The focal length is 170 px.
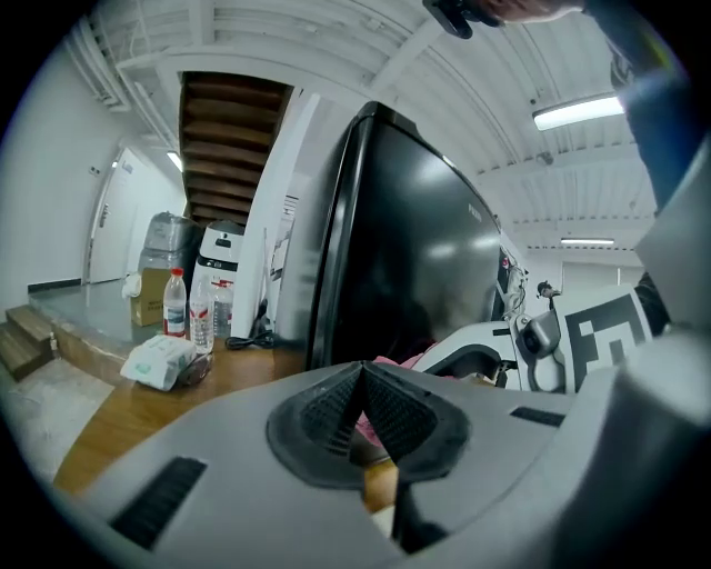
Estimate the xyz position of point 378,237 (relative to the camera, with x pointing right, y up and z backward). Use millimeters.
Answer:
(19, 41, -161)

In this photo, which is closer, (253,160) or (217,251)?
(217,251)

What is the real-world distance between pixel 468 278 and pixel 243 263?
122.8 cm

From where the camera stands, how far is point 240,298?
39.93 inches

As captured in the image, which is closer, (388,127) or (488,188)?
(388,127)

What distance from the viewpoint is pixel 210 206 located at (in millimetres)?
2025

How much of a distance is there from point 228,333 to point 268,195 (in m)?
1.208

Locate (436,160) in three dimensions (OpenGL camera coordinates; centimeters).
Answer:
(11.0, 16.9, -19.7)

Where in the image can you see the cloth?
[408, 362]

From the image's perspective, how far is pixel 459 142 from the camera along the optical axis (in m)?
1.602

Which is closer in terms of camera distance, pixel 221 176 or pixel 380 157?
pixel 380 157

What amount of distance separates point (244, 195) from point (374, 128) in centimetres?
273.8

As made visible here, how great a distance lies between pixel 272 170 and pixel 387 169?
1298 millimetres

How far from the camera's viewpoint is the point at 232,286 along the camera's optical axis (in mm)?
1312

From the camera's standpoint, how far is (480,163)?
1812mm

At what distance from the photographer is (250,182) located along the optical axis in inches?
76.47

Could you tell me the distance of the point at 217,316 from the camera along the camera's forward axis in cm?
118.4

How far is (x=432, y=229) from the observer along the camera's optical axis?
197mm
